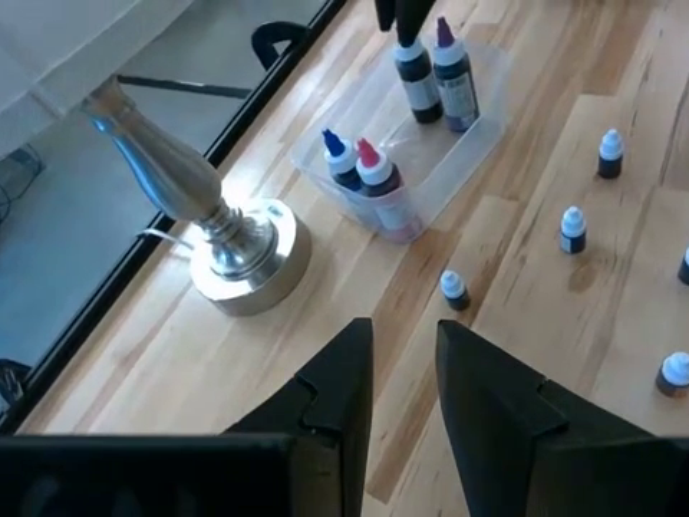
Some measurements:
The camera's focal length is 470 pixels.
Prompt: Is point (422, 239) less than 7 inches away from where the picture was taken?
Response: No.

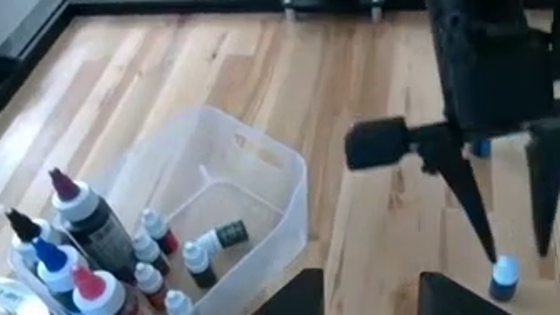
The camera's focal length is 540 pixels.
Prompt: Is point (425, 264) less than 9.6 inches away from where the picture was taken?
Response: No.

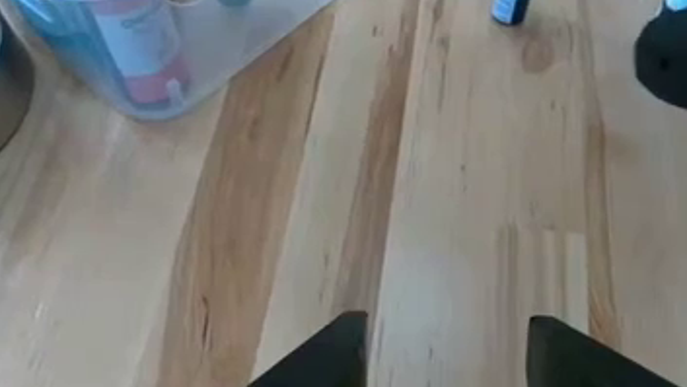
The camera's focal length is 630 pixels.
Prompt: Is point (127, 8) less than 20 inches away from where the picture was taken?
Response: Yes.

